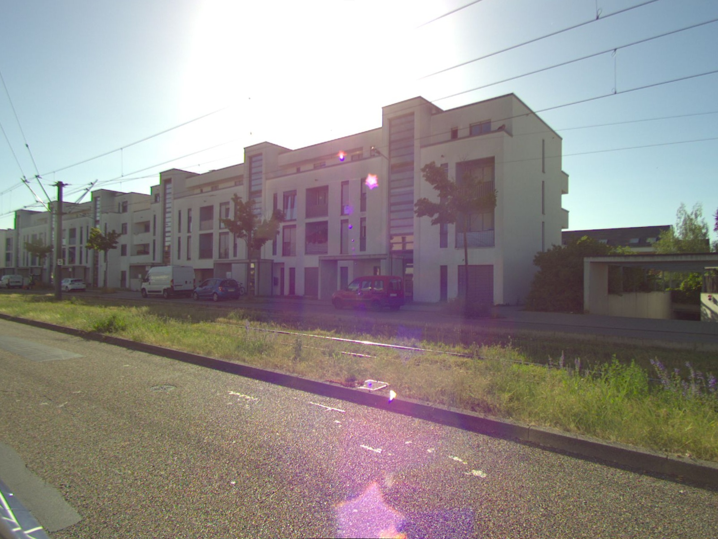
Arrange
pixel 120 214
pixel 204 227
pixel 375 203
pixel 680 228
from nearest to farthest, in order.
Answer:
pixel 375 203, pixel 204 227, pixel 680 228, pixel 120 214

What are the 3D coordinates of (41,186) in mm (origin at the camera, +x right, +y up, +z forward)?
(-18736, 4770, 26102)

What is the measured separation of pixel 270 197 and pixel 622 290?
27.1 m

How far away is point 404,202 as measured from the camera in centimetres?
2995

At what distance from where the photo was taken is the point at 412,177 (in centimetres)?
2935

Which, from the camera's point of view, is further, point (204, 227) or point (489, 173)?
point (204, 227)

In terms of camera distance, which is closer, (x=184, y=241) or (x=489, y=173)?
(x=489, y=173)

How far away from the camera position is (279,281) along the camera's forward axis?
39557mm

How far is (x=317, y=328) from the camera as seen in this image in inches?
540

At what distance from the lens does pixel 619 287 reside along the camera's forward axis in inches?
948

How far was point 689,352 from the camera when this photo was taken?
9784mm

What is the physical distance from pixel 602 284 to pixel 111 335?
68.7ft

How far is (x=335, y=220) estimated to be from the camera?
33.7m

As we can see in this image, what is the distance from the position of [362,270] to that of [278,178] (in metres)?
11.5

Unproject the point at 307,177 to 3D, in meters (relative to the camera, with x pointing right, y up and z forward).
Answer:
(-4.09, 7.13, 35.70)

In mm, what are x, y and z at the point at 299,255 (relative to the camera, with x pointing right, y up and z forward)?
(-4740, 1088, 36030)

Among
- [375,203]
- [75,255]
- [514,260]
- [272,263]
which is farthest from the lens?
[75,255]

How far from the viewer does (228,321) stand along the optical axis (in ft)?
49.6

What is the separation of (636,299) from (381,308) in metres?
16.4

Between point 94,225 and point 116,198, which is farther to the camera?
point 116,198

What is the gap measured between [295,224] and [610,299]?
75.9 ft

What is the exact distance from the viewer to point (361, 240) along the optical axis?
32.0 m

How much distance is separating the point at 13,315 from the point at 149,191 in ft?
142
